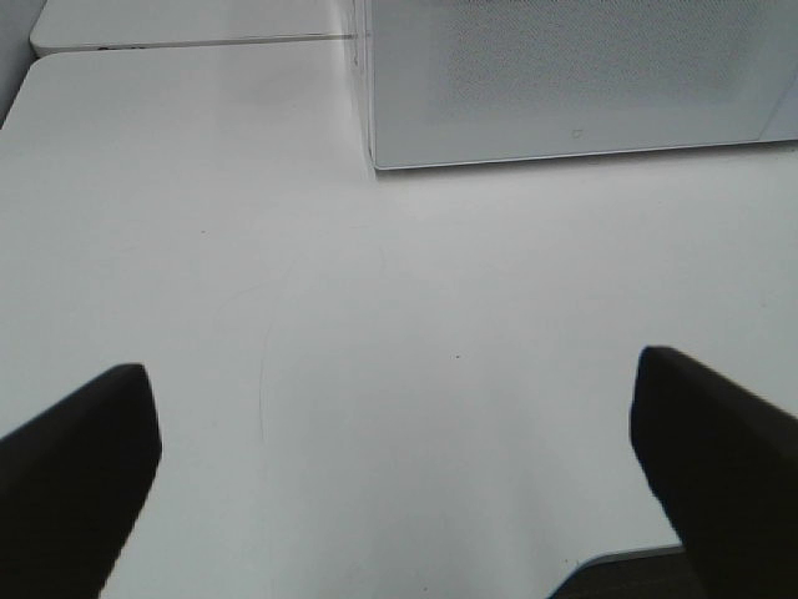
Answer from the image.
Input: How far to the left or right of where the gripper is pointing is the microwave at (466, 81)? (in mm) Roughly is fine. Write numbers in words.
Output: sixty-three millimetres right
Input: How much further along its pointing direction must the tool tip go to reach the level of the microwave? (in mm) Roughly is fine. Write numbers in words.
Output: four hundred nineteen millimetres
Input: As seen by the hand camera, should the hand move up or down to line up on the microwave?
Output: up
